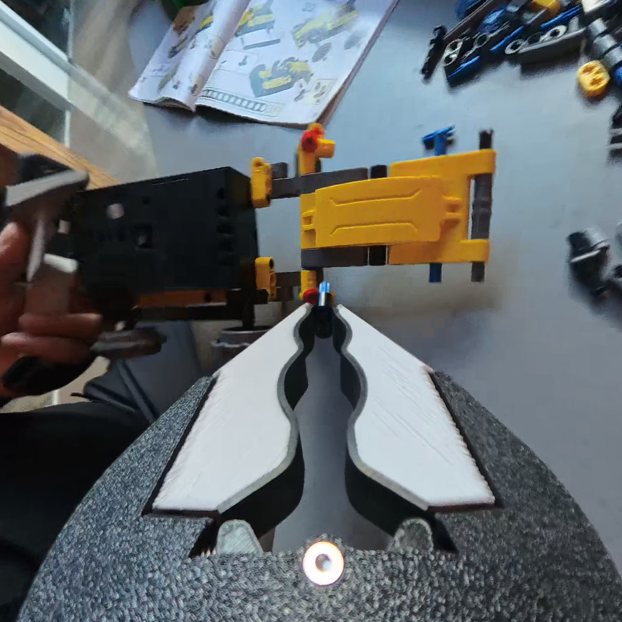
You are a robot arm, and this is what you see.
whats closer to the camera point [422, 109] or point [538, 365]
point [538, 365]
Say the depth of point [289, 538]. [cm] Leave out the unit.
15.4
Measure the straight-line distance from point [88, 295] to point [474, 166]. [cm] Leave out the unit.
19.9
